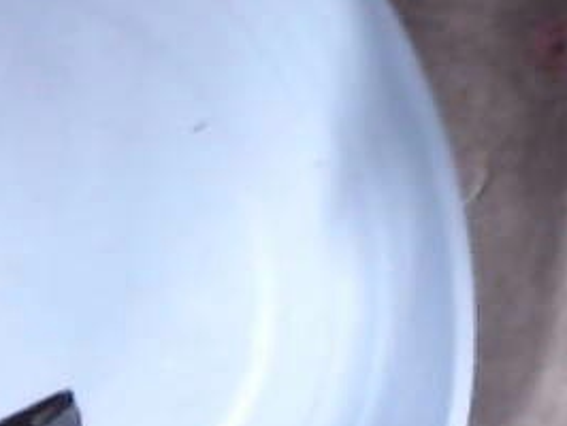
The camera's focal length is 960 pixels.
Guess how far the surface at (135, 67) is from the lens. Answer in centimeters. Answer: 18.9 cm
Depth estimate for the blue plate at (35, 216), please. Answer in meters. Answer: 0.203 m
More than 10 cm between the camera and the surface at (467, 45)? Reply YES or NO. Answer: YES
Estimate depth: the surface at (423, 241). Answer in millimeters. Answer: 172 mm
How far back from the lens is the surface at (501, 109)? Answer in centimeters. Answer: 16.5 cm
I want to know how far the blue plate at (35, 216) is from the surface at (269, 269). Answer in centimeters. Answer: 5.1 cm
